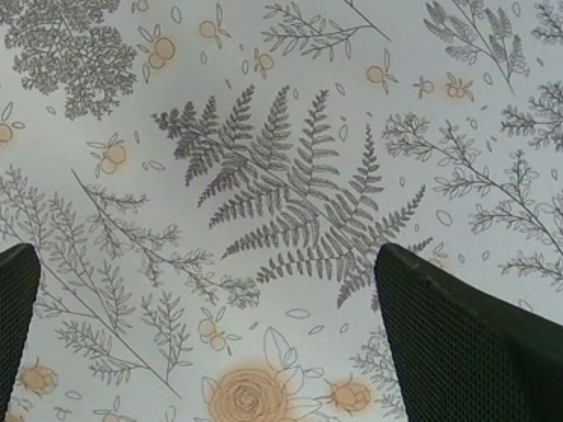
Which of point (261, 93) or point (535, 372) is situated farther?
point (261, 93)

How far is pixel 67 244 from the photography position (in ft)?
1.012

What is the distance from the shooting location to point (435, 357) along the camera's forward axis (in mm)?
116

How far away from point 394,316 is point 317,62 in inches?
7.49

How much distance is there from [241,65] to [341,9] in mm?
57

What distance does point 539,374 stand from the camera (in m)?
0.080

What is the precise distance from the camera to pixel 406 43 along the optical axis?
0.305 m

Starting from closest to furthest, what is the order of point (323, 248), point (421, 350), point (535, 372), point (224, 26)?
1. point (535, 372)
2. point (421, 350)
3. point (224, 26)
4. point (323, 248)

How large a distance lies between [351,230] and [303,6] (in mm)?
118

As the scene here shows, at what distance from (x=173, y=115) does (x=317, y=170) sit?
0.080 metres

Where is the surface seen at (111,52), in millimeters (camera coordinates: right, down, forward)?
(-87, -81, 293)

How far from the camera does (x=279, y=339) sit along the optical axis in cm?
32.7

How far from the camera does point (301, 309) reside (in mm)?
325

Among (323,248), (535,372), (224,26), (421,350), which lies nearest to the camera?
(535,372)

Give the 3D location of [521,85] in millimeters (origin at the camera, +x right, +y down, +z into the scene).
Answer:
(121, -64, 314)

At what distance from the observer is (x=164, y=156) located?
0.305 m

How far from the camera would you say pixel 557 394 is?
0.076 m

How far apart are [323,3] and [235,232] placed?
4.93 inches

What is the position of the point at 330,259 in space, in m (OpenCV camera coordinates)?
(0.025, 0.025, 0.322)

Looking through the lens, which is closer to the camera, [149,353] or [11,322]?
[11,322]

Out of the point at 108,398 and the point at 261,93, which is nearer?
the point at 261,93

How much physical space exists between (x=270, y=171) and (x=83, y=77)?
10.8 centimetres

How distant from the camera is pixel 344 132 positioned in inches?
12.23
